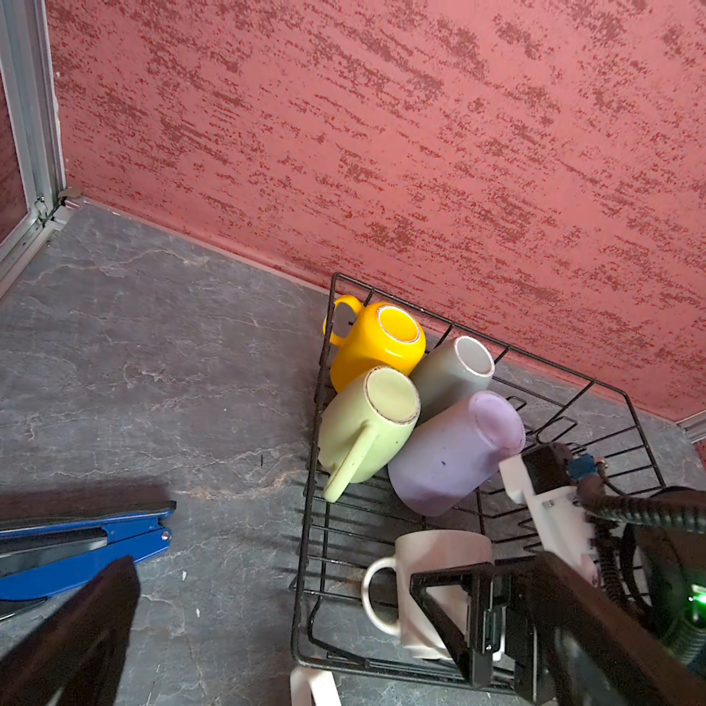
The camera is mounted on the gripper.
Roughly where is the lilac tumbler relative to the camera, in centimetres? Use x right, y down, z forward for the axes and give x, y, z.
(11.1, 8.1, 35.5)
